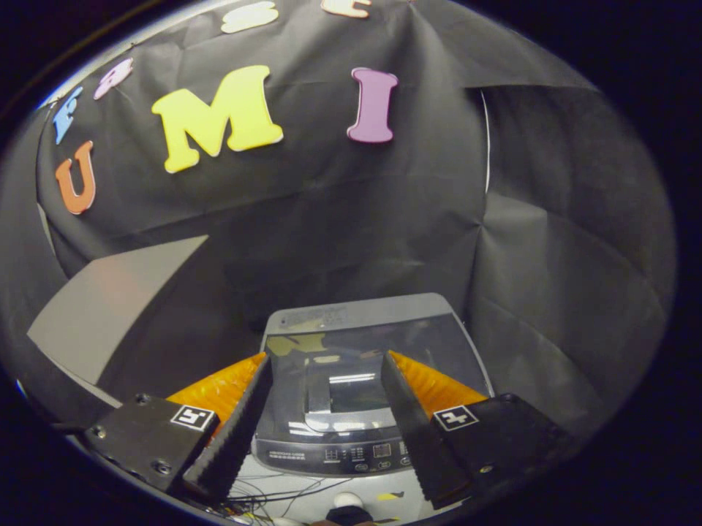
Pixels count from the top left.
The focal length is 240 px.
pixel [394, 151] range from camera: 25.3 inches
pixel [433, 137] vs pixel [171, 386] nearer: Pixel [171, 386]
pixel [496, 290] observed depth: 25.1 inches
